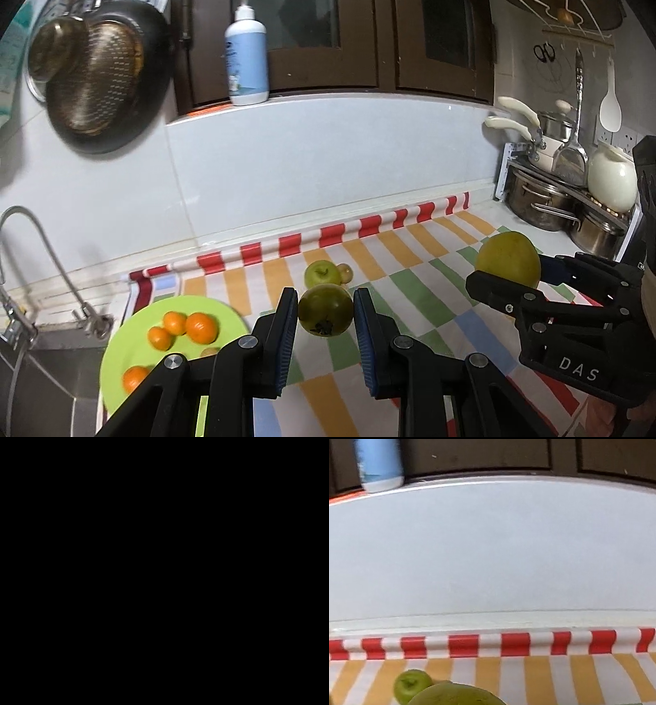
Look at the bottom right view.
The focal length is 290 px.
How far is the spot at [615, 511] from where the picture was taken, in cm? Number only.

37.6

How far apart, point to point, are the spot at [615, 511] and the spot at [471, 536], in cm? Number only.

20.2

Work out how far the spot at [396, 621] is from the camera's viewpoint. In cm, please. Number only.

41.9

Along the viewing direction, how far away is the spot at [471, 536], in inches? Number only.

15.1

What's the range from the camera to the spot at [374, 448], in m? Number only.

0.346

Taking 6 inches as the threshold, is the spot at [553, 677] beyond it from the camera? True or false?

True.

